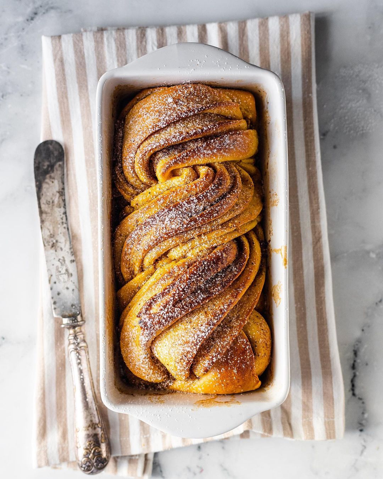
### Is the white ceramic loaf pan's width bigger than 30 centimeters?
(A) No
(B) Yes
A

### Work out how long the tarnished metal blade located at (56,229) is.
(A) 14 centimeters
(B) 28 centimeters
A

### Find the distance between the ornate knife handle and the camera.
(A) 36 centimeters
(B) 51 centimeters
B

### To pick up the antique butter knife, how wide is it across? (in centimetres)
2 centimeters

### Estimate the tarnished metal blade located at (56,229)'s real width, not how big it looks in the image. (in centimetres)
2 centimeters

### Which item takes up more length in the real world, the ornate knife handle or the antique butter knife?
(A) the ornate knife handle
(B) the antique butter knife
B

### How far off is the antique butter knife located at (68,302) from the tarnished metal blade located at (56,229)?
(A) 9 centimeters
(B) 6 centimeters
B

